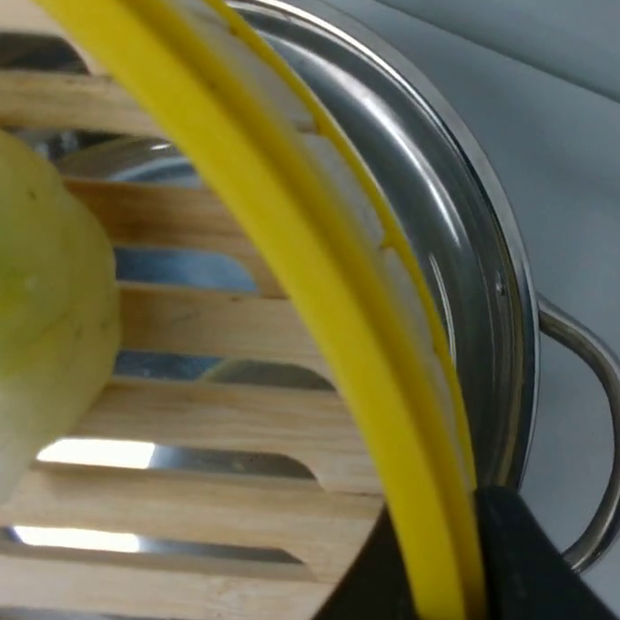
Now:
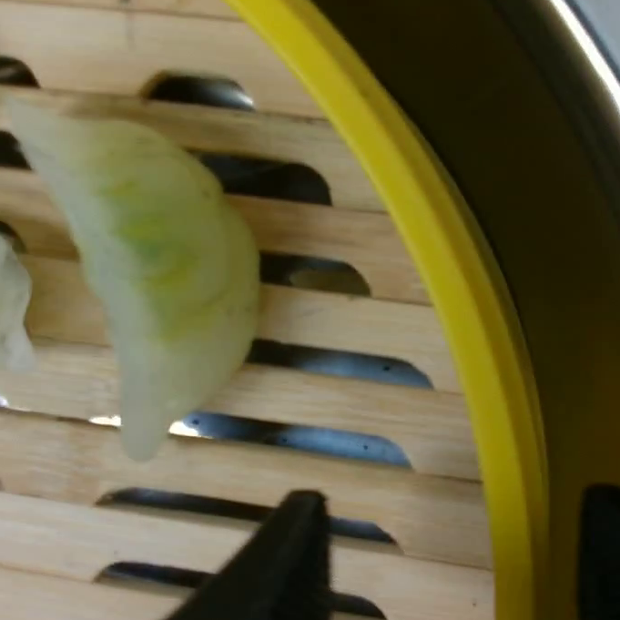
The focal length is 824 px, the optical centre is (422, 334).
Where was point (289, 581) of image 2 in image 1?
on the gripper
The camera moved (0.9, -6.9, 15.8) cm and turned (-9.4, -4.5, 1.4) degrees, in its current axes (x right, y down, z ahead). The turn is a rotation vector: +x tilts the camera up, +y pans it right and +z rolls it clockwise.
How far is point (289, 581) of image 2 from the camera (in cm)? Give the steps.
Match in image 1: it moves with the camera, so can't triangulate
Depth ≈ 9.3 cm
